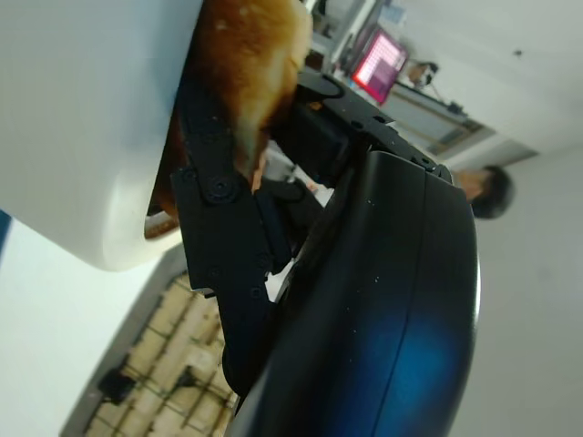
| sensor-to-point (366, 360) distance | 5.1 cm |
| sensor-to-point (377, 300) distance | 5.5 cm |
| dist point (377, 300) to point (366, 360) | 1.1 cm |
